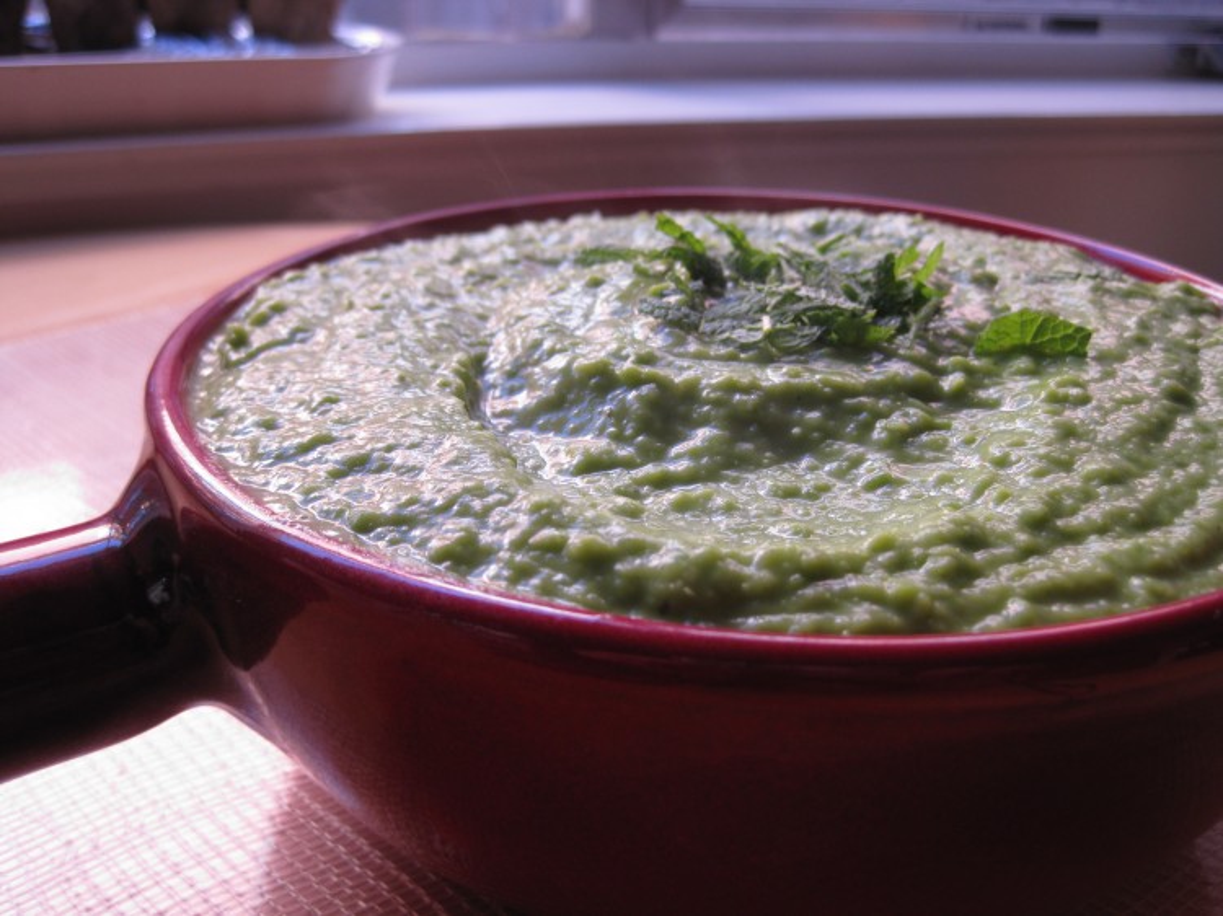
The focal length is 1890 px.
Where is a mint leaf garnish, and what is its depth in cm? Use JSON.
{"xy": [777, 289], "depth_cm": 22.4}
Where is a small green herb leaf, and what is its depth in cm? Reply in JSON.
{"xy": [1033, 334], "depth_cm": 21.4}
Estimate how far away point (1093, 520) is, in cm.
18.3
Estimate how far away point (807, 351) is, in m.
0.21
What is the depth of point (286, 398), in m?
0.21
